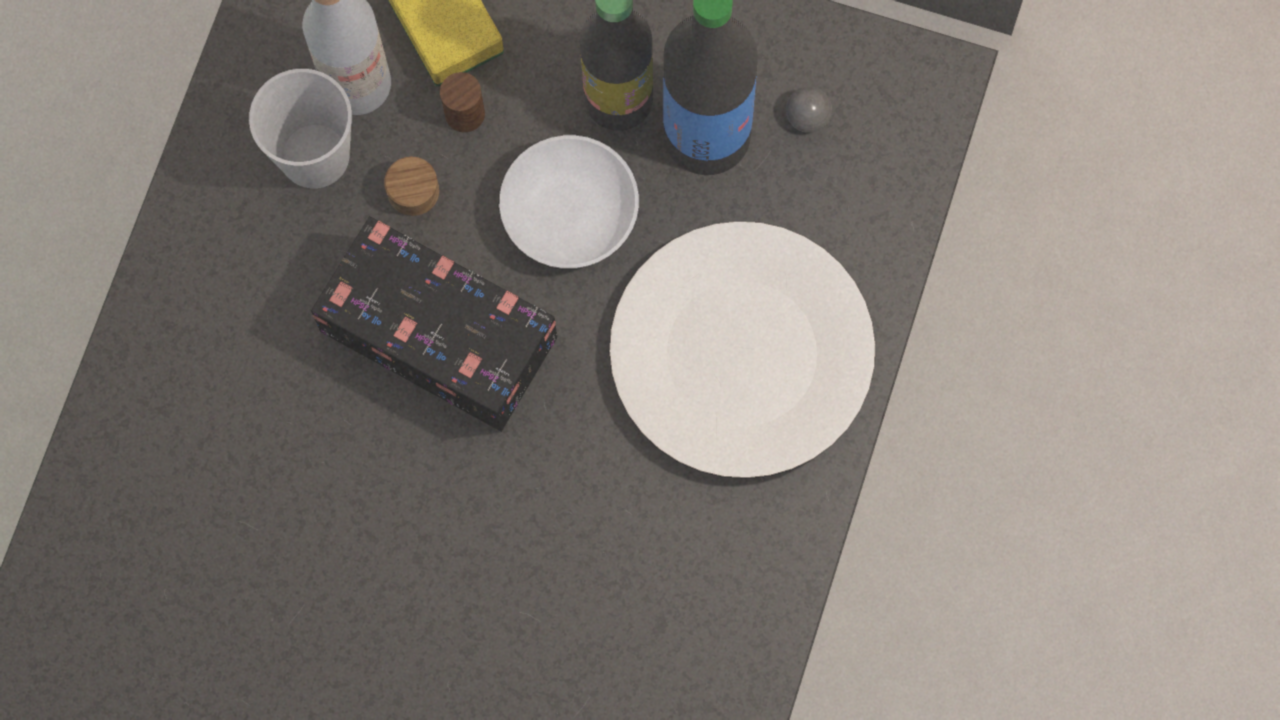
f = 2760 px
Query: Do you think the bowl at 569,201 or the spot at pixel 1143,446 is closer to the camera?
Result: bowl at 569,201
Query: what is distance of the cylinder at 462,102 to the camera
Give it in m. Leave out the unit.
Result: 2.35
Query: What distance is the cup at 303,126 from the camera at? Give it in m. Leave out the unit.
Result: 2.40
